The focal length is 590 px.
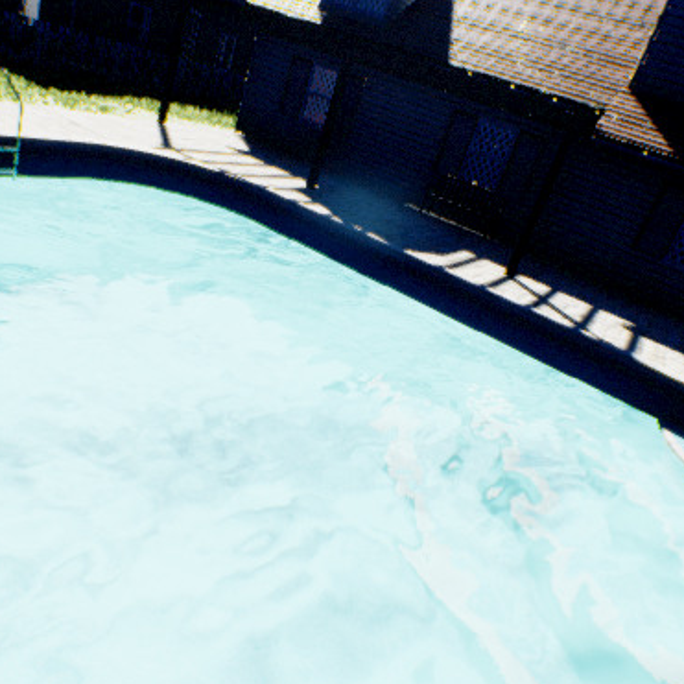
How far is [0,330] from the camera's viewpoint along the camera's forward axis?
8.94 metres

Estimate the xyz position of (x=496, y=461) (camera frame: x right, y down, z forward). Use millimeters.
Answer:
(2216, 1690, 8560)

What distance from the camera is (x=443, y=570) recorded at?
699cm

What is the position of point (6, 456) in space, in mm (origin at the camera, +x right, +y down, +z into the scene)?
(-3809, 1277, 6790)

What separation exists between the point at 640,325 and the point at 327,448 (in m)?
6.41

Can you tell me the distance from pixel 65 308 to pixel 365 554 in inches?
260

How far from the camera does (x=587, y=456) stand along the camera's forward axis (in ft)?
27.9

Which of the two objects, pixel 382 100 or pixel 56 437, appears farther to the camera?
pixel 382 100

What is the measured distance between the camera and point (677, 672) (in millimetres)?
6038

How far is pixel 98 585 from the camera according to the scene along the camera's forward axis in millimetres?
5738

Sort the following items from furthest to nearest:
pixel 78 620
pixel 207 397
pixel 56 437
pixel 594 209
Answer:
pixel 594 209, pixel 207 397, pixel 56 437, pixel 78 620

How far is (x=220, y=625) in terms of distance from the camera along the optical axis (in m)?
5.76

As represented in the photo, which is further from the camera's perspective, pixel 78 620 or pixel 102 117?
pixel 102 117

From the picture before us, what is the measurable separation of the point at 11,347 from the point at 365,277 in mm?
5790

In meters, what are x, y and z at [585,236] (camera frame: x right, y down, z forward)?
(5.55, -2.43, 13.32)

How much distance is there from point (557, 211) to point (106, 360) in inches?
403

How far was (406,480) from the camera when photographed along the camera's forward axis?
328 inches

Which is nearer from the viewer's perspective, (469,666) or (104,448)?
(469,666)

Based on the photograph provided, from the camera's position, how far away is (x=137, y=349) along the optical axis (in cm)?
967

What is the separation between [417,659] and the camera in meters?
6.12

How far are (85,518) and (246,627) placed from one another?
206 centimetres

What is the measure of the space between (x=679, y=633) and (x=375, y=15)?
570 inches

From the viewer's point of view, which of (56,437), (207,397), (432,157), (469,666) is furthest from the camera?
(432,157)
